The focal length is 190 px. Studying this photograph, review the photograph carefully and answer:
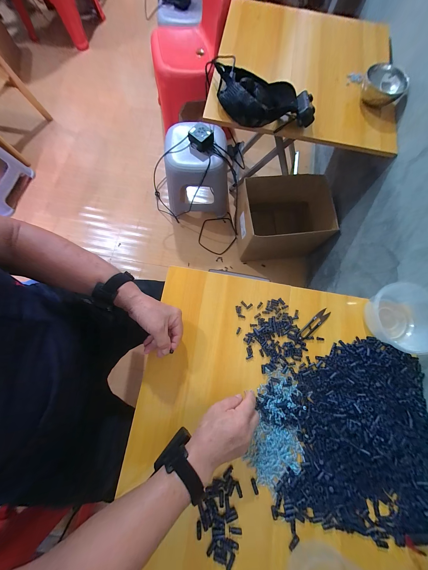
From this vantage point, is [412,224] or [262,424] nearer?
[262,424]

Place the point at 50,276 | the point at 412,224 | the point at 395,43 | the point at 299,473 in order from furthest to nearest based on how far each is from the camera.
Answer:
the point at 395,43, the point at 412,224, the point at 299,473, the point at 50,276

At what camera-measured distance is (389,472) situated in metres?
0.361

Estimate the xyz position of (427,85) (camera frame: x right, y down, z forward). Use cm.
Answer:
(59.7, -55.8, 54.0)

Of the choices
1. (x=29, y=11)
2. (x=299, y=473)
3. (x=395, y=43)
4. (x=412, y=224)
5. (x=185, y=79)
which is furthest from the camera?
(x=29, y=11)

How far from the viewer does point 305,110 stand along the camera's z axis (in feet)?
1.781

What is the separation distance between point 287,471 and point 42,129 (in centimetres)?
206.8

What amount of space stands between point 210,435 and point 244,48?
1261 millimetres

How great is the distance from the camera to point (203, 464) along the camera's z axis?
290mm

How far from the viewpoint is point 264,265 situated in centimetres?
102.2

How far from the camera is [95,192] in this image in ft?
3.771

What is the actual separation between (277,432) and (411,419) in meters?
0.265

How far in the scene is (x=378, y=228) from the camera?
0.601 meters

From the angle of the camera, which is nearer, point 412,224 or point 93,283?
point 93,283

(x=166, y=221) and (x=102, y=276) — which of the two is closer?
(x=102, y=276)

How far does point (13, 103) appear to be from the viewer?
1.166m

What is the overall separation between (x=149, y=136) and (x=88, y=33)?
3.302 ft

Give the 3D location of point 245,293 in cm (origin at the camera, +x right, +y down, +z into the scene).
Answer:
(7.4, 2.0, 45.2)

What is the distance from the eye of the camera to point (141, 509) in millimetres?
250

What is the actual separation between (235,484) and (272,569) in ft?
0.432

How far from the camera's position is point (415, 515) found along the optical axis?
353 millimetres

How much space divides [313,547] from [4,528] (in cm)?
65.7

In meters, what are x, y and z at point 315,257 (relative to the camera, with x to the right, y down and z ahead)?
(0.498, -0.137, 0.948)
